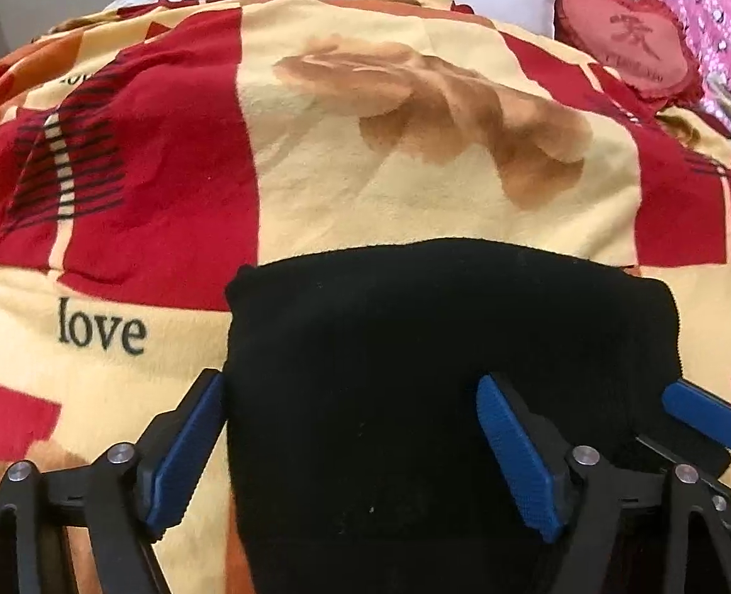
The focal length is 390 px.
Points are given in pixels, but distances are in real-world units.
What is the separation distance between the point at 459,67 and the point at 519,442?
28.3 centimetres

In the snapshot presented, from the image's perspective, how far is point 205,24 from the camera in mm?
222

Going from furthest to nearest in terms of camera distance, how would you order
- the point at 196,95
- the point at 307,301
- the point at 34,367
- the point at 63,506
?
the point at 196,95 > the point at 34,367 > the point at 307,301 > the point at 63,506

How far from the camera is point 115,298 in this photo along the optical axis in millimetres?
161

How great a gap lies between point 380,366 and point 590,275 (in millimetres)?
90

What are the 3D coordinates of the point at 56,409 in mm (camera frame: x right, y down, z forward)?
(-144, 55, 134)

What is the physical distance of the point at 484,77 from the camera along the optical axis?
26.4cm

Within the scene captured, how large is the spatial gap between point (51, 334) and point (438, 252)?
0.19m

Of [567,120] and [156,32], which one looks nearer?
[567,120]

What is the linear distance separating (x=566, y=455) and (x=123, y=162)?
0.804 feet

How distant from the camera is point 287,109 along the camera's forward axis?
0.18m

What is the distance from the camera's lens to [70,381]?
0.14 m

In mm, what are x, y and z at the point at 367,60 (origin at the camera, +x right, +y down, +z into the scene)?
(2, -157, 223)

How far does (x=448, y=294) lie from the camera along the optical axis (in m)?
0.11

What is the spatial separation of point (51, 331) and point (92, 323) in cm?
3.1

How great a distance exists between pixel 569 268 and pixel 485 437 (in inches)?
2.70

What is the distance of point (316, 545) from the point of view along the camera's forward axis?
94mm

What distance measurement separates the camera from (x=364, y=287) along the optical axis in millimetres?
113

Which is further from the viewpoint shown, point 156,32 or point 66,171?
point 156,32

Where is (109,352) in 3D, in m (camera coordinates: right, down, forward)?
(-0.117, 0.027, 0.150)

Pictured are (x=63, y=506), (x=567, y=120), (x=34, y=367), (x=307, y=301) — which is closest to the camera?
(x=63, y=506)

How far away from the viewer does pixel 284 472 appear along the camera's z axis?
3.94 inches

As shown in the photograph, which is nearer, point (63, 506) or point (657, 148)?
point (63, 506)
